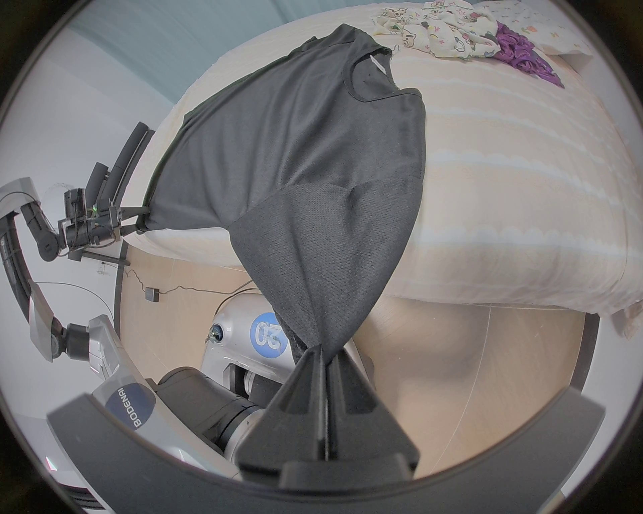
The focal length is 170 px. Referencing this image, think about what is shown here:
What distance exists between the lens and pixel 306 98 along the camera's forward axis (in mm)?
188

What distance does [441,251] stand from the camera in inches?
5.24

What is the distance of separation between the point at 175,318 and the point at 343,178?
121.0 cm

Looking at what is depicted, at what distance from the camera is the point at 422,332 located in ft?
1.510

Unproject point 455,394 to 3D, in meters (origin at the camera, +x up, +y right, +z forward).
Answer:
(-0.433, 0.427, 0.371)

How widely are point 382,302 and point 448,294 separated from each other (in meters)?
0.352

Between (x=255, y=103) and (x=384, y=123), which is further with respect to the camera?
(x=255, y=103)

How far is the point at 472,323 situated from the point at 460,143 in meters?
0.544

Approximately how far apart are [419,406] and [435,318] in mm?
296

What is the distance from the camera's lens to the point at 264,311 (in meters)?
0.362

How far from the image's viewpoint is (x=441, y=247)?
0.132 metres

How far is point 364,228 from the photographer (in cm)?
11.7

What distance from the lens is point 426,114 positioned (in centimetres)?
13.9

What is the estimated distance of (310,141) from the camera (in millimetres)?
169

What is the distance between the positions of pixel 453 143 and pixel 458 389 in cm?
65.7

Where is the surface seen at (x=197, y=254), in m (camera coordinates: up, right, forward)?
(0.007, -0.246, 0.302)

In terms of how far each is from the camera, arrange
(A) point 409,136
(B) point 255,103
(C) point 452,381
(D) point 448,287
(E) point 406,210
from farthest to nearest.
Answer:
(C) point 452,381, (B) point 255,103, (D) point 448,287, (A) point 409,136, (E) point 406,210

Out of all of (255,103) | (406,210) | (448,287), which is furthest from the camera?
(255,103)

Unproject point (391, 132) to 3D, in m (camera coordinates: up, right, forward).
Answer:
(0.127, 0.072, 0.145)

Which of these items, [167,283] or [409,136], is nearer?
[409,136]

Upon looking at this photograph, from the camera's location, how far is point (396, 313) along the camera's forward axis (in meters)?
0.499

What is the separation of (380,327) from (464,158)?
49.8 centimetres

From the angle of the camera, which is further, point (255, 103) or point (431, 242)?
point (255, 103)
